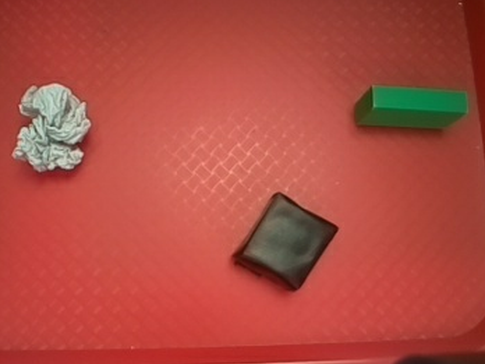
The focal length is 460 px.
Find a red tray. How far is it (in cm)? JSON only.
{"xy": [206, 352], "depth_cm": 28.1}
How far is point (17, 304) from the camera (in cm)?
28.4
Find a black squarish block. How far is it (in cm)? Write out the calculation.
Location: (286, 240)
Edges: (264, 275), (306, 211)
Apparent size = √((306 - 264)² + (275 - 211)²) = 77 px
Physical size ≈ 4.6 cm
Depth = focal length × physical size / apparent size = 460 × 4.6 / 77 = 27.5 cm
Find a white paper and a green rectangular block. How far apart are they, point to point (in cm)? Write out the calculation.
White paper: pixel (53, 127), depth ≈ 27.0 cm
Green rectangular block: pixel (411, 108), depth ≈ 28.5 cm
Difference in the image plane ≈ 22.0 cm
Depth difference = 28.5 - 27.0 = 1.5 cm
Distance = √(difference in the image plane² + depth difference²) = √(22.0² + 1.5²) = 22.1 cm
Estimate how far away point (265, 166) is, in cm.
29.6
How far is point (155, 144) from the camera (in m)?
0.294
